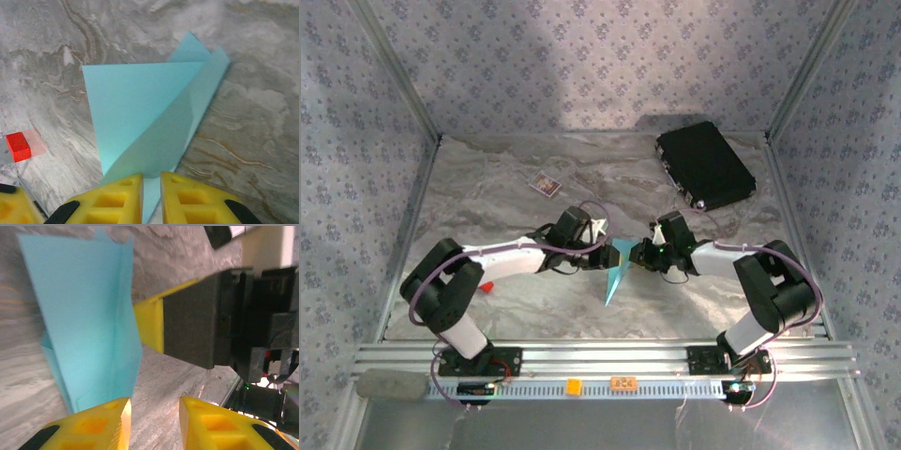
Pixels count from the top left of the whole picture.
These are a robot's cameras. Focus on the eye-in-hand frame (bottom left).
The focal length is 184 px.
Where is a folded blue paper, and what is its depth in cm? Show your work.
Pixel: (89, 319)
Endpoints: (44, 324), (131, 304)
Span in the image = √((131 - 44)² + (324 - 304)²) = 89 px
Actual span ≈ 6.4 cm
Depth = focal length × actual span / span in the image = 184 × 6.4 / 89 = 13.2 cm
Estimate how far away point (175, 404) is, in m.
0.225
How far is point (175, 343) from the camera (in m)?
0.115
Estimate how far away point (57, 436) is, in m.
0.058
